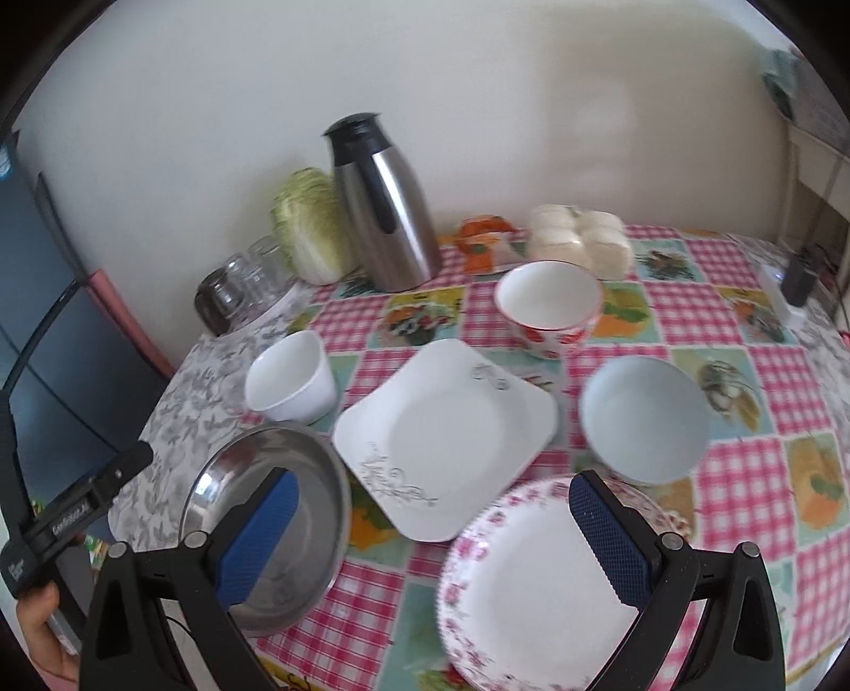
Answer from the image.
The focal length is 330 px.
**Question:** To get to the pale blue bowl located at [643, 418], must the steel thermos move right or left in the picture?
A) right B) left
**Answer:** A)

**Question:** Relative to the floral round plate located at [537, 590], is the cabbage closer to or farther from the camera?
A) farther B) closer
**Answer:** A)

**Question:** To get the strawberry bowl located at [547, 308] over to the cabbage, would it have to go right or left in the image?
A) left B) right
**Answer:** A)

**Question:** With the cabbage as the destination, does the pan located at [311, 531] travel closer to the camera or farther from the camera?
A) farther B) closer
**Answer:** A)

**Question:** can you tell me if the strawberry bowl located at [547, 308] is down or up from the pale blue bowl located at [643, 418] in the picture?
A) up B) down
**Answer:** A)

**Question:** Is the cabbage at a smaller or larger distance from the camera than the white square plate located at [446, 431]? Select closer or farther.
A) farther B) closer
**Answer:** A)

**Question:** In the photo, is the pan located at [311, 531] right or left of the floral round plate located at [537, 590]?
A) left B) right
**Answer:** A)

